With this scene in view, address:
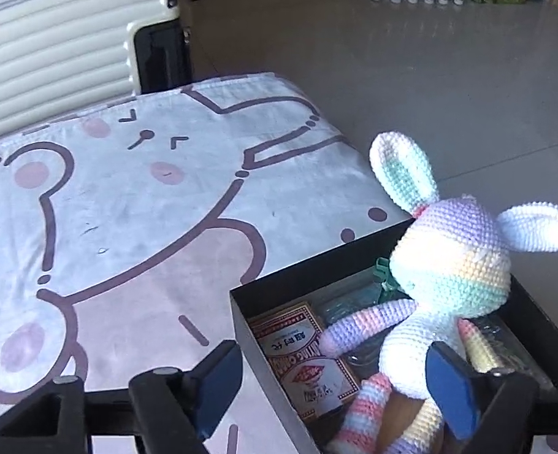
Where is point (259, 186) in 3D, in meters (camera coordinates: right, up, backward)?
(-0.021, 0.042, -0.470)

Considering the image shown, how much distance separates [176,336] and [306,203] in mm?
184

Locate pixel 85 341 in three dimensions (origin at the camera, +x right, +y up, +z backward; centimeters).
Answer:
(-16.4, -9.3, -35.1)

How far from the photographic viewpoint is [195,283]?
390 mm

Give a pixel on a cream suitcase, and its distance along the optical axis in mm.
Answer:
(17, 53), 466 mm

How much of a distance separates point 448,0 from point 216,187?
4.200 feet

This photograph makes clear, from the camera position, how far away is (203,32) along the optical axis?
1.121m

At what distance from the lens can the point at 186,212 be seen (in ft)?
1.463

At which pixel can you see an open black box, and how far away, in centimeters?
[299, 270], 32.7 centimeters

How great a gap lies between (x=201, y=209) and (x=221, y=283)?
0.301 ft

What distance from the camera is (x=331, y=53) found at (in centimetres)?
103.6

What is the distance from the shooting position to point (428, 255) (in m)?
0.298

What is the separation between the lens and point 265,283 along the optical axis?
0.318 m

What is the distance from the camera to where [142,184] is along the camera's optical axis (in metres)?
0.474

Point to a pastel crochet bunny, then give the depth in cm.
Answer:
(451, 276), 28.8 cm

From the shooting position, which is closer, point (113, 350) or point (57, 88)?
point (113, 350)

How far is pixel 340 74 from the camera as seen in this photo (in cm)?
97.1

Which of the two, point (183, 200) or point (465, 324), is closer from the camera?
point (465, 324)

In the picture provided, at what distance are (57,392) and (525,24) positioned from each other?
5.516 feet

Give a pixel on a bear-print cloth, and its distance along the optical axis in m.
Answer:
(91, 237), 0.427 m

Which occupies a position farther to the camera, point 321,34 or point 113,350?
point 321,34
